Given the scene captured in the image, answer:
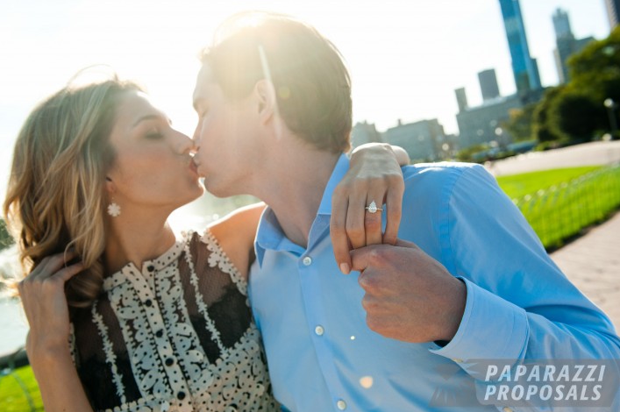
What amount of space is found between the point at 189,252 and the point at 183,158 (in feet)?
1.70

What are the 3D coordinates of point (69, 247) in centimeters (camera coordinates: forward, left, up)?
(269, 128, -22)

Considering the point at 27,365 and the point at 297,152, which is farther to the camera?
the point at 27,365

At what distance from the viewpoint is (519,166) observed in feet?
133

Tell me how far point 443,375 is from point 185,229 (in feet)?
6.04

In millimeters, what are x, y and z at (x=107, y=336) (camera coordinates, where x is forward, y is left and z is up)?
(2461, 994, -639)

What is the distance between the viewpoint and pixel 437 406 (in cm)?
169

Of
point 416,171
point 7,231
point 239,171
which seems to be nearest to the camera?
point 416,171

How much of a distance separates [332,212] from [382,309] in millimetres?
327

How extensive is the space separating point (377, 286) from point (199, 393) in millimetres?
1345

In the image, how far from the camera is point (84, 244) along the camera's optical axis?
2.60 metres

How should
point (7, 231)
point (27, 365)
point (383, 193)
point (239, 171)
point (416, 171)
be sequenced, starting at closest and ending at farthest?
point (383, 193) → point (416, 171) → point (239, 171) → point (7, 231) → point (27, 365)

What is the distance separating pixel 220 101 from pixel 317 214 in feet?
2.41

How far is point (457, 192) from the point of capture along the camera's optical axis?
173cm

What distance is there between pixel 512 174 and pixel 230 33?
32.8 m

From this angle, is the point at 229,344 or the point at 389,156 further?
the point at 229,344

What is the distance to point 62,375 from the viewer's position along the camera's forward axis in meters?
2.14

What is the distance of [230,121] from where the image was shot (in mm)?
2304

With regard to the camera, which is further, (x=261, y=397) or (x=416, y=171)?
(x=261, y=397)

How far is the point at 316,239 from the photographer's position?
198cm

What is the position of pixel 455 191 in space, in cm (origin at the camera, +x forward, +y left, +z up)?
(173, -51, 5)

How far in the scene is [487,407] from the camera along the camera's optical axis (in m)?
1.70

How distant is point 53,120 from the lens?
2.65 m
